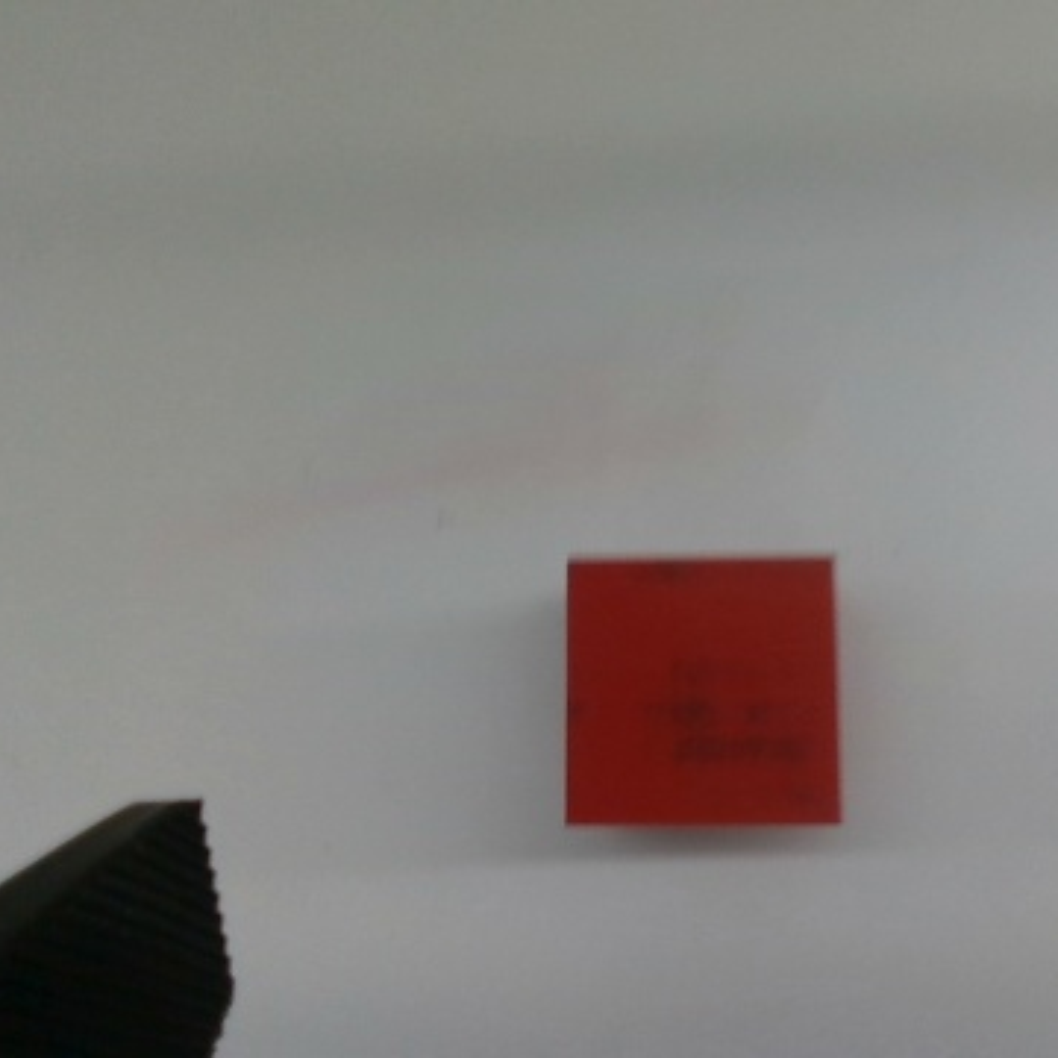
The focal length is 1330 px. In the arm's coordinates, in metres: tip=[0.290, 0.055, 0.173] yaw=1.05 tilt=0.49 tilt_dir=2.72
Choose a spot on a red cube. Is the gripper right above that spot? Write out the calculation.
Red cube: pixel (703, 692)
Going straight down, the gripper lands at: (793, 783)
Error right in the picture ≈ -0.017 m
Error up in the picture ≈ 0.017 m
Picture right, in the arm's axes = (cos(yaw), sin(yaw)) = (cos(1.05), sin(1.05)) = (0.498, 0.867)
Picture up, in the arm's axes = (-sin(yaw), cos(yaw)) = (-0.867, 0.498)
Move = error right * picture right + error up * picture up = -0.017 * (0.498, 0.867) + 0.017 * (-0.867, 0.498) = (-0.023, -0.006) m
New position = tip + move = (0.290, 0.055) + (-0.023, -0.006) = (0.267, 0.049) m
Distance to move = sqrt((-0.023)^2 + (-0.006)^2) = 0.024 m
Lined up (within 0.02 m)? 0.024 >= 0.02, so no
